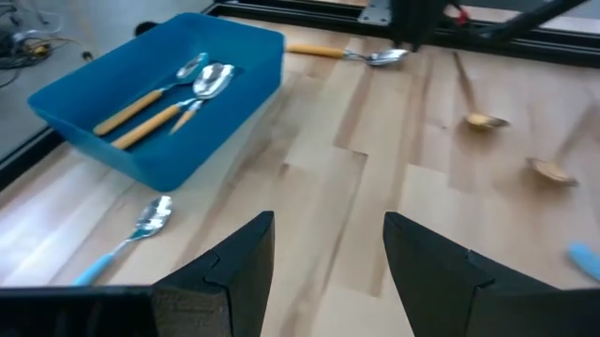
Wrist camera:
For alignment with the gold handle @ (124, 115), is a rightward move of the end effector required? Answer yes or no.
No
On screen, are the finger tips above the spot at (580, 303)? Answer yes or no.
Yes.
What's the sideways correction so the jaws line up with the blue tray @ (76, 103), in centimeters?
About 28.3 cm to the left.
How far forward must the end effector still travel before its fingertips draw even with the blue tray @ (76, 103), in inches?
That'd be 10.6 in.
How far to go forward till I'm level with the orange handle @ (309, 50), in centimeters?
42.9 cm from the fingertips.
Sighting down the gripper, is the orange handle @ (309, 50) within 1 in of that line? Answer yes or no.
No
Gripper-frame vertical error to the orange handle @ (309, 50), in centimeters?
You'd move 7.3 cm up.
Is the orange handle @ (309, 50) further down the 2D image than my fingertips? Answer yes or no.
No.
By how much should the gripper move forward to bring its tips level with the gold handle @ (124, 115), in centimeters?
About 29.3 cm.
